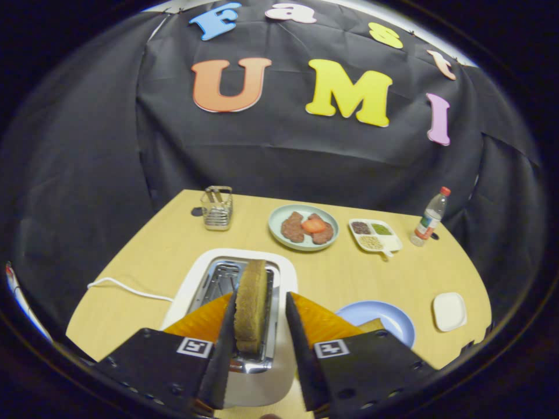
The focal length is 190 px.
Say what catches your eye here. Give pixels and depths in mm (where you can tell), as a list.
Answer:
- blue plate [386, 317]: 260 mm
- wire rack [217, 208]
- small white dish [450, 311]
- white divided tray [394, 244]: 477 mm
- plastic bottle [430, 216]: 436 mm
- white cord [125, 287]

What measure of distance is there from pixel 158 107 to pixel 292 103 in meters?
0.559

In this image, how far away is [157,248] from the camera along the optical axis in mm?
406

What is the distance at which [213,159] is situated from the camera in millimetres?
712

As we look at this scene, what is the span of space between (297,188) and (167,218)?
0.522 meters

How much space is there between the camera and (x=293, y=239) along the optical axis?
18.79 inches

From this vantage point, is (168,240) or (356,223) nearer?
(168,240)

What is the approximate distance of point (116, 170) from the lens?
1.799 feet

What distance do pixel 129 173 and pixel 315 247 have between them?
824 mm

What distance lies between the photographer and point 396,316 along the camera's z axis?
25.1 cm

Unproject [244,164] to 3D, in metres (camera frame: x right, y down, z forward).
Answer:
(-0.138, -0.209, 0.729)

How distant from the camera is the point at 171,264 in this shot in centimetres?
36.6

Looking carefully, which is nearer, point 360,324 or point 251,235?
point 360,324

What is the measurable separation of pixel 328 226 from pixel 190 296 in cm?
44.3

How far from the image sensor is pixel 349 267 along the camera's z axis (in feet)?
1.359

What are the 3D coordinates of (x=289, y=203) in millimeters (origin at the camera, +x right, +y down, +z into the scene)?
(34, -25, 658)

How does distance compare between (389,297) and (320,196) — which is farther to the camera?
(320,196)

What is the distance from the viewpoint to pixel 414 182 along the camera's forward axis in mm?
734
